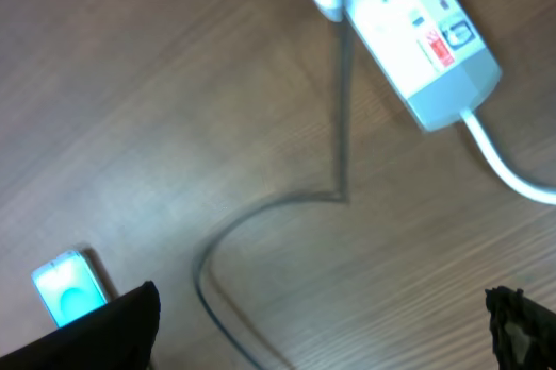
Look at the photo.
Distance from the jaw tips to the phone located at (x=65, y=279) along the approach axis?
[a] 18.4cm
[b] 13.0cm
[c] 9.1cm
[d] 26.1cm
[a]
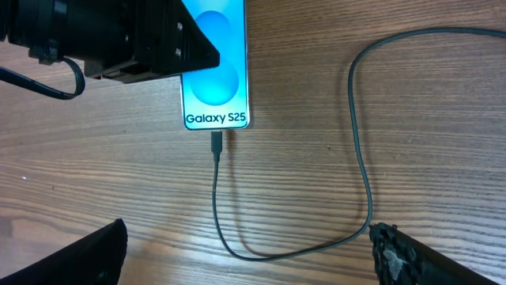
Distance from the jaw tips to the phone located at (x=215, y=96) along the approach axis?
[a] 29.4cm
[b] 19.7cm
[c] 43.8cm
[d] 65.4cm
[b]
